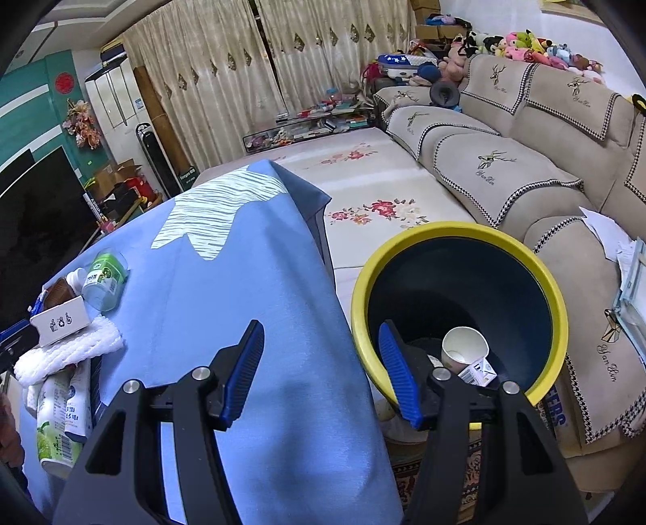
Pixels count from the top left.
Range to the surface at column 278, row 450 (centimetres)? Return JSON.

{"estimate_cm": 11.8}

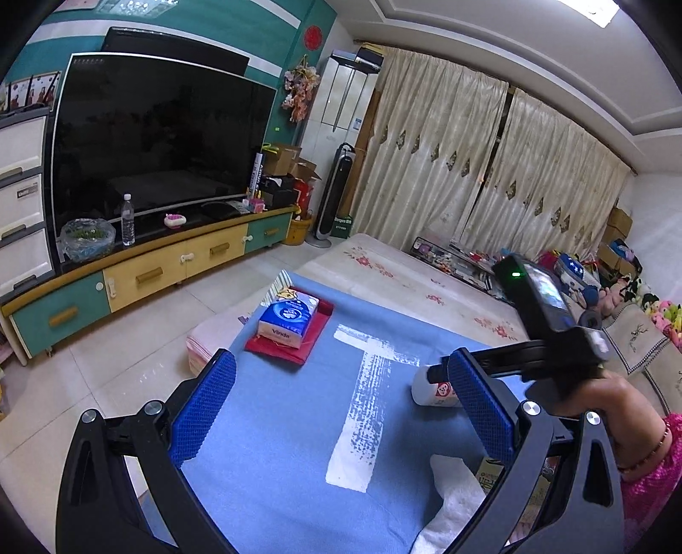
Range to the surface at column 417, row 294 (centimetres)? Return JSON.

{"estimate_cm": 177.6}

